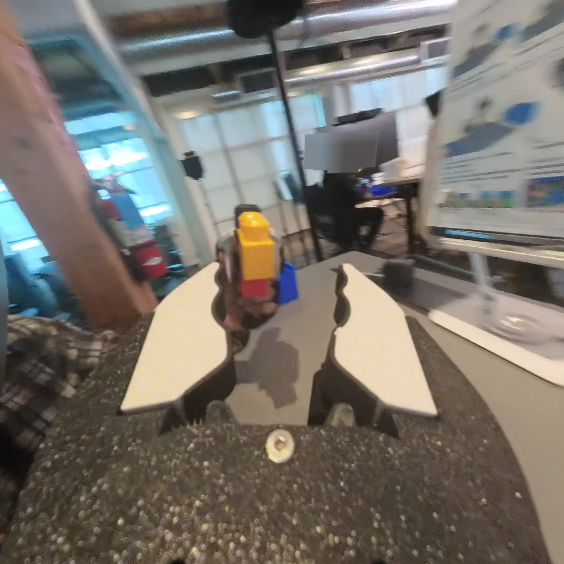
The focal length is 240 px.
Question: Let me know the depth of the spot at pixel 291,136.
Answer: approximately 1368 millimetres

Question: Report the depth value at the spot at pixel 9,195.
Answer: approximately 679 millimetres

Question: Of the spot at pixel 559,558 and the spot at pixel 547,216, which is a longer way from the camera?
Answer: the spot at pixel 547,216

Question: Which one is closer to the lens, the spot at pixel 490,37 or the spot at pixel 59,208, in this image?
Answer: the spot at pixel 490,37

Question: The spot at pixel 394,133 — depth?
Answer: approximately 4381 millimetres

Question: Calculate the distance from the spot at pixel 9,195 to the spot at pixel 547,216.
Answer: approximately 1190 millimetres

